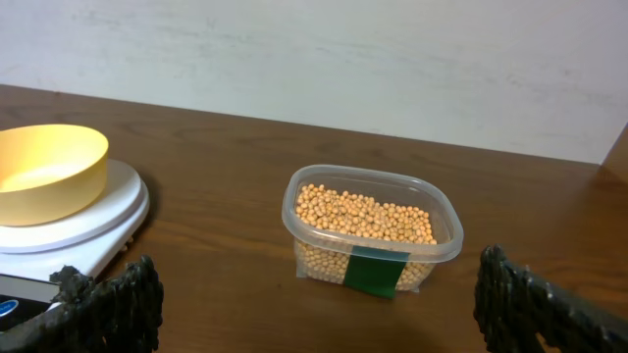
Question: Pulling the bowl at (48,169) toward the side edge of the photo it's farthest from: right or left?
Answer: right

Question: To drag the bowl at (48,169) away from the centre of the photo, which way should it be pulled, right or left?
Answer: left

